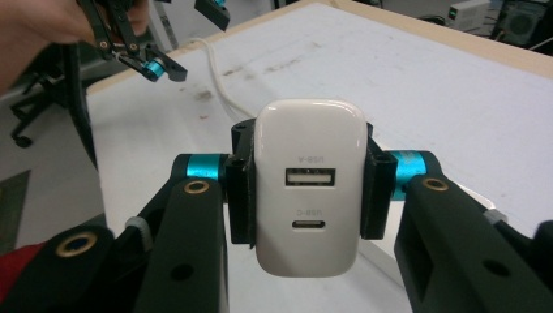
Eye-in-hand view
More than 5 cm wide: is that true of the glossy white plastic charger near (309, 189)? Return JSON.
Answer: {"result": false}
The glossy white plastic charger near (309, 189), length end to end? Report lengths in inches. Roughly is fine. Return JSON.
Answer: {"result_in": 2}
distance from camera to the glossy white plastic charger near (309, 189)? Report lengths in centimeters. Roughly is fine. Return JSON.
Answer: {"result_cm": 9}
